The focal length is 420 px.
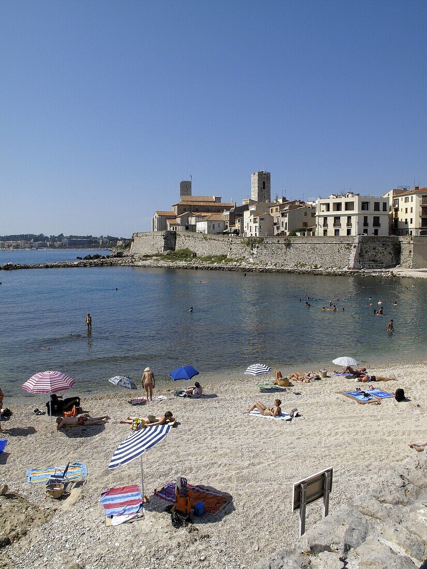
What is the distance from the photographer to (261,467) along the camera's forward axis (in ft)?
28.2

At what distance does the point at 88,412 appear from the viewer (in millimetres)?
12586

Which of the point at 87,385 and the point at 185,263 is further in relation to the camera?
the point at 185,263

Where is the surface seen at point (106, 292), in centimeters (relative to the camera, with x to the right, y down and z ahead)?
(-1198, 84, 4675)

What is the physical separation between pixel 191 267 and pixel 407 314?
47264 millimetres

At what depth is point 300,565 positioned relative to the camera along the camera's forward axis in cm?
455

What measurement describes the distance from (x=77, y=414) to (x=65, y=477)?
3755mm

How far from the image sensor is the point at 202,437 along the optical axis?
10242 mm

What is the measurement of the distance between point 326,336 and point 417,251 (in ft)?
117

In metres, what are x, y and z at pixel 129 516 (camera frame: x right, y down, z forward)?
(-1.41, 3.87, 6.97)

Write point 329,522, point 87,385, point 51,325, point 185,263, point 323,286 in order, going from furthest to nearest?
point 185,263, point 323,286, point 51,325, point 87,385, point 329,522

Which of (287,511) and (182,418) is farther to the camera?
(182,418)

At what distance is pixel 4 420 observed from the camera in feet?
40.1

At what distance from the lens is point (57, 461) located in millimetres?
9312

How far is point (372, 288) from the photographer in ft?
139

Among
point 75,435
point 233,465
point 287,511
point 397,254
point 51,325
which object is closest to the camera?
point 287,511

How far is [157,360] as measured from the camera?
1955 cm

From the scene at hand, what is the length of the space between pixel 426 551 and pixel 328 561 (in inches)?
42.2

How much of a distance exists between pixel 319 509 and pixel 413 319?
24049mm

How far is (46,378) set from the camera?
13.1 metres

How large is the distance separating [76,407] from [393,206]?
60.2 m

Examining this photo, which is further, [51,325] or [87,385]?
[51,325]

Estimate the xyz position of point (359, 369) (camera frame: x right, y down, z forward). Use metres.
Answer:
(5.89, 3.40, 16.80)
